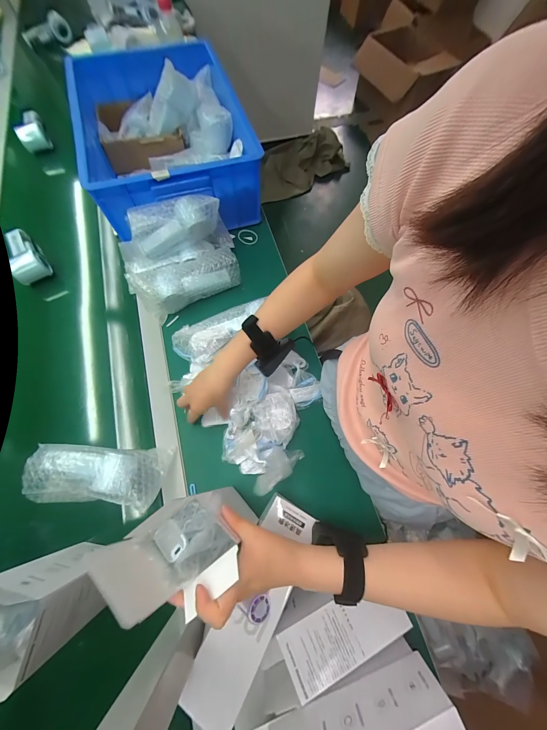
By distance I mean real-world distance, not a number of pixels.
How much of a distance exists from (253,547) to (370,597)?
0.434 feet

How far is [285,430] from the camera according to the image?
453 mm

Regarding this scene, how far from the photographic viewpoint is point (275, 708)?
324 mm

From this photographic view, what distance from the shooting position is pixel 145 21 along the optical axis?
0.792 m

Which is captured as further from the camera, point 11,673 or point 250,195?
point 250,195

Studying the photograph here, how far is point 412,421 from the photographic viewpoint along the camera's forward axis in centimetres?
21.5

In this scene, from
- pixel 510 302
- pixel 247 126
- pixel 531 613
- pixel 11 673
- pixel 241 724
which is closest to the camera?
pixel 510 302

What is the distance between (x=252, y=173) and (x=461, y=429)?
0.600m

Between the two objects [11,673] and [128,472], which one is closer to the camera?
[11,673]

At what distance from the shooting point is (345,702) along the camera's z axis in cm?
30.0

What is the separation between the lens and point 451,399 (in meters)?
0.182

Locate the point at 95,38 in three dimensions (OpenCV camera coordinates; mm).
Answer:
(-475, -869, 716)

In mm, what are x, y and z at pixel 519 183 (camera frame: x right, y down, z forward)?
(106, -78, 115)

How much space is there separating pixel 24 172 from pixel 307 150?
1.572 m

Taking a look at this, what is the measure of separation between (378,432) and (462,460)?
0.111 meters

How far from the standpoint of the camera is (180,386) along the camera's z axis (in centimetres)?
49.3

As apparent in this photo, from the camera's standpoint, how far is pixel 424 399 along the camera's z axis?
0.652 feet

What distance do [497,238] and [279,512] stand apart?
0.388 m

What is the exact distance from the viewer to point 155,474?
0.427 m

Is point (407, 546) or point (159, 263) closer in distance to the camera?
point (407, 546)

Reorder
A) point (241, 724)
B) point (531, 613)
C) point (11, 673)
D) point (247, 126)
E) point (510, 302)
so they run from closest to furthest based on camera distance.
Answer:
1. point (510, 302)
2. point (531, 613)
3. point (11, 673)
4. point (241, 724)
5. point (247, 126)

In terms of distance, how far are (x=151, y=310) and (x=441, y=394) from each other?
1.726ft

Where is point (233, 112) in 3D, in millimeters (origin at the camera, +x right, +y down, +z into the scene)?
(-83, -527, 560)
